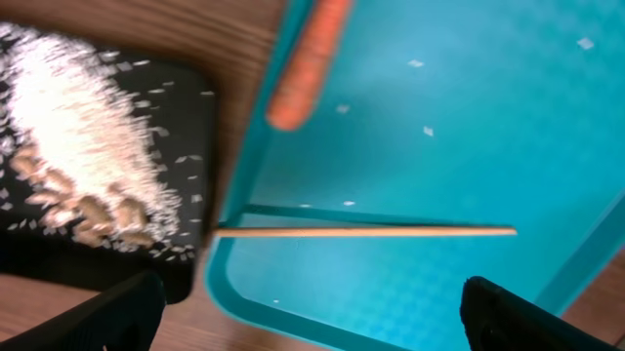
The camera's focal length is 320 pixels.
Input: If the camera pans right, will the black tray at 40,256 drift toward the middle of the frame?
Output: no
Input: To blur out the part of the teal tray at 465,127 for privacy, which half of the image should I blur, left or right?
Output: right
